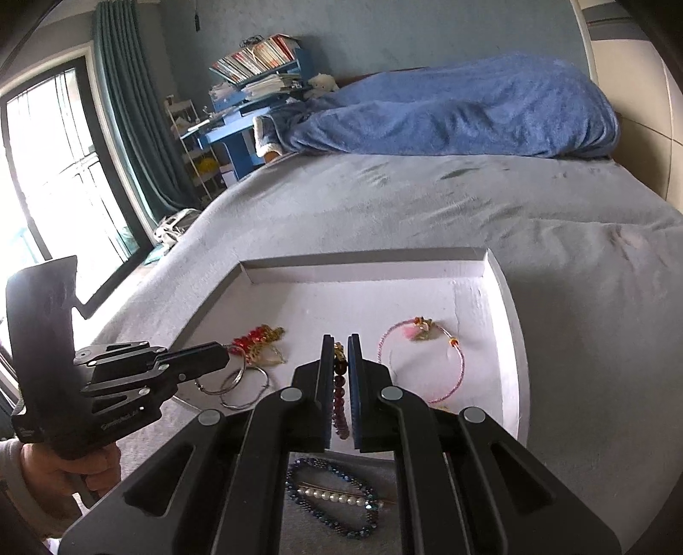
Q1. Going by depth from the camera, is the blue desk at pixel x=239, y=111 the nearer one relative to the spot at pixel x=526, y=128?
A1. no

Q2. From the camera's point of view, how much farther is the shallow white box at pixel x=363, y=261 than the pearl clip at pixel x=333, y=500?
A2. The shallow white box at pixel x=363, y=261 sits 0.15 m further back.

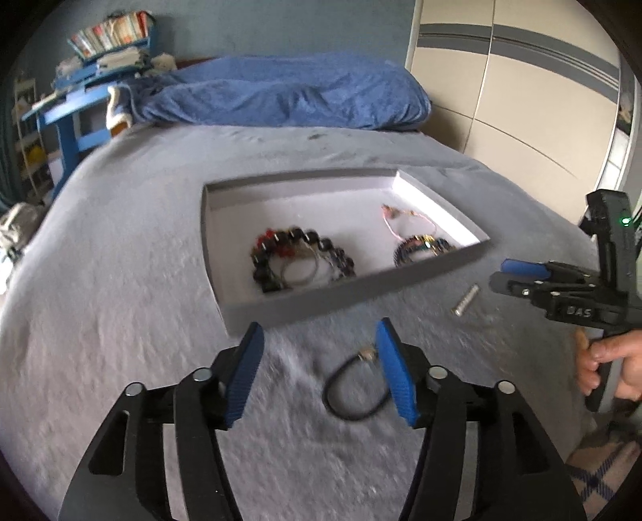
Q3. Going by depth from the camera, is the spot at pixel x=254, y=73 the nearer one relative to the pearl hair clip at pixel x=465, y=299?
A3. no

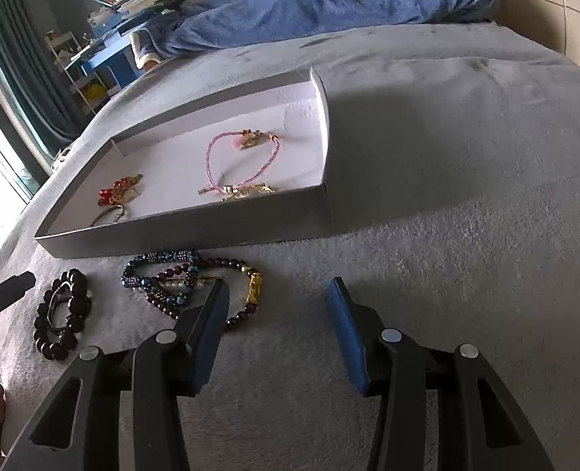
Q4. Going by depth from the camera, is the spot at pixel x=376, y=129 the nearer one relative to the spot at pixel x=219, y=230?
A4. no

